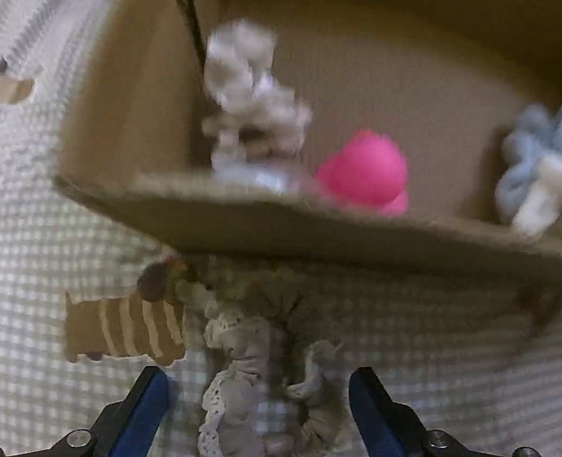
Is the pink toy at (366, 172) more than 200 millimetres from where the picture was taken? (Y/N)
N.
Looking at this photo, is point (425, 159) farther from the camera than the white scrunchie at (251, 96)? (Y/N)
Y.
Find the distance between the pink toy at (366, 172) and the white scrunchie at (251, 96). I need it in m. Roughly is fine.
I'd say 0.05 metres.
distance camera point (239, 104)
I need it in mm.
124 millimetres from the camera.
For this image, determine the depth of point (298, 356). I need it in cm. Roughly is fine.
I'd say 11 centimetres.
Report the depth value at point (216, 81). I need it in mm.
That's 121 millimetres.
